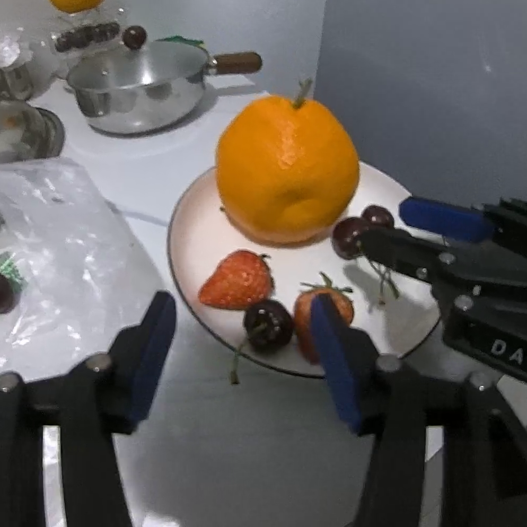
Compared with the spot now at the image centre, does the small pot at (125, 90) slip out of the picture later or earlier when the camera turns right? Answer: Earlier.
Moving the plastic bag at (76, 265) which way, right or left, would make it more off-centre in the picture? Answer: Left.
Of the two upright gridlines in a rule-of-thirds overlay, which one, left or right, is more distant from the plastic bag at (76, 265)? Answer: Right.
